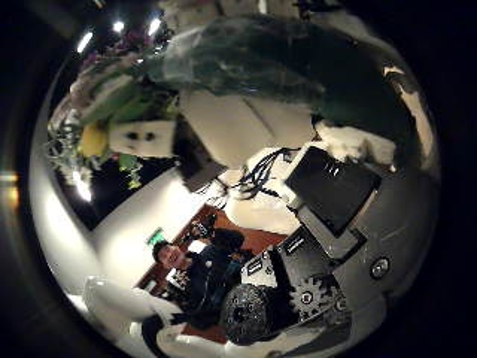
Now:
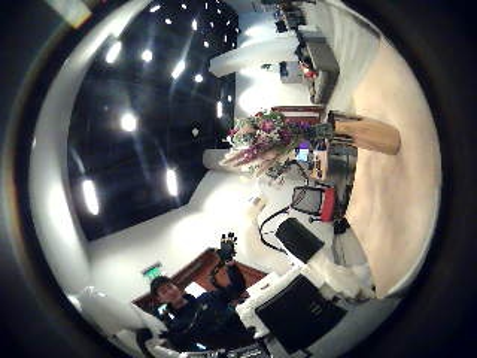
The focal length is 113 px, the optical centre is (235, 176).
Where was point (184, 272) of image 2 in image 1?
[184, 232]
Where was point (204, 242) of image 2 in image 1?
[201, 195]
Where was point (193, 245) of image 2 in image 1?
[190, 202]
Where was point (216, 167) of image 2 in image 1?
hidden
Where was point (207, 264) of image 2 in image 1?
[207, 218]
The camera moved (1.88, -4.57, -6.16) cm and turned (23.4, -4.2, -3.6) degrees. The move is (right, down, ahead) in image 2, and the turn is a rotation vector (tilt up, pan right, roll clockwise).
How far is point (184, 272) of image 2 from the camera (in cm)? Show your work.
Match in image 1: (184, 232)
Lens distortion: too large to triangulate
Depth by eye ≈ 111.8 cm
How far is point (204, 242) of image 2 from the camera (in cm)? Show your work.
Match in image 1: (201, 195)
Lens distortion: too large to triangulate
Depth by eye ≈ 179.4 cm
